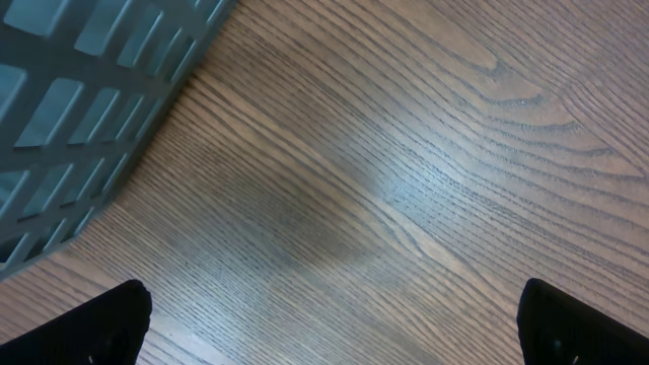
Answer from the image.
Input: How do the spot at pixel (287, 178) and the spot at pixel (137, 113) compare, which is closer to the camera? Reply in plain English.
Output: The spot at pixel (137, 113).
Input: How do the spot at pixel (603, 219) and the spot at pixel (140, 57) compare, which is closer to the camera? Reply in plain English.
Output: The spot at pixel (140, 57).
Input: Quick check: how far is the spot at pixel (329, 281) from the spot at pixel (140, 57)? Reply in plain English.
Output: I'd say 17.7 centimeters.
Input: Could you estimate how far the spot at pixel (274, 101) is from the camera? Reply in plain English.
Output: The camera is 22.3 centimeters from the spot at pixel (274, 101).
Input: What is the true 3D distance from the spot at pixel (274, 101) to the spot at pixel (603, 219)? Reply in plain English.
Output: Approximately 24.6 centimeters.
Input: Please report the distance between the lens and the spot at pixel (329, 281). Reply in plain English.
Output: That's 23.6 centimeters.
